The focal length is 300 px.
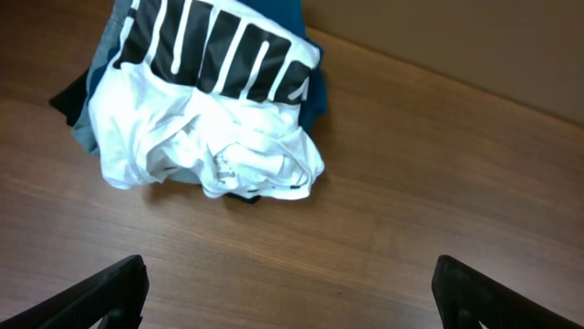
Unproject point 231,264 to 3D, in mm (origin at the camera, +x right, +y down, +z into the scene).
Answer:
(-76, 123, 367)

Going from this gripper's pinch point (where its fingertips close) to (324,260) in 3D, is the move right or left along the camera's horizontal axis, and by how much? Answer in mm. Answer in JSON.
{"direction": "right", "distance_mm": 43}

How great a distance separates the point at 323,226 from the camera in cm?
40.3

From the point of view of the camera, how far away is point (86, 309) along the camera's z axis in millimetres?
68

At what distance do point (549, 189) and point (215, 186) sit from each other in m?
0.54

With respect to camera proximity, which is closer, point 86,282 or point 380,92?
point 86,282

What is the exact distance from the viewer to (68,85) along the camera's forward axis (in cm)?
39.5

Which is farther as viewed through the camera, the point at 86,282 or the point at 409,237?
the point at 409,237

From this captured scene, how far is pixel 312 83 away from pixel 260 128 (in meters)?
0.10

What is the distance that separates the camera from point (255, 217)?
15.34 inches

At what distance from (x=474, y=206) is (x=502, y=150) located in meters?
0.12

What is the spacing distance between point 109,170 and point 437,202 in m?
0.43

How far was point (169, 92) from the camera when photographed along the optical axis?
29.2 centimetres

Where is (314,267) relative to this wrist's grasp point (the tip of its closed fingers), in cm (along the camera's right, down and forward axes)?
(2.9, 9.9, 28.9)

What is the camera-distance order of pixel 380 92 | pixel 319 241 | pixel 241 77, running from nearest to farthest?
pixel 241 77, pixel 319 241, pixel 380 92

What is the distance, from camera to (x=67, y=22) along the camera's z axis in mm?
421

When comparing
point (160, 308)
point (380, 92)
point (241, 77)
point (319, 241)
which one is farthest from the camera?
point (380, 92)

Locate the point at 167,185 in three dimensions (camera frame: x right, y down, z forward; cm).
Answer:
(-16.1, 2.5, 38.1)

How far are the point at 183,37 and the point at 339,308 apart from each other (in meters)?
0.36

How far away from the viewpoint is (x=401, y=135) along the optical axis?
0.47 metres

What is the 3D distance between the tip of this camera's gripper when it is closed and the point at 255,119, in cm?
23.9

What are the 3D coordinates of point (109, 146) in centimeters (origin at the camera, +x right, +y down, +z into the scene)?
(-18.1, -1.9, 29.1)

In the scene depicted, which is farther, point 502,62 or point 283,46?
point 502,62

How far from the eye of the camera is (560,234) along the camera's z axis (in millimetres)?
469

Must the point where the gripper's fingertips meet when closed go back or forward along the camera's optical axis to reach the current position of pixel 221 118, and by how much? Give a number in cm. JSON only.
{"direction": "forward", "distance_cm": 21.0}

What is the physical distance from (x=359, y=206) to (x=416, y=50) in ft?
0.92

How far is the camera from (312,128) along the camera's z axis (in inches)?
17.43
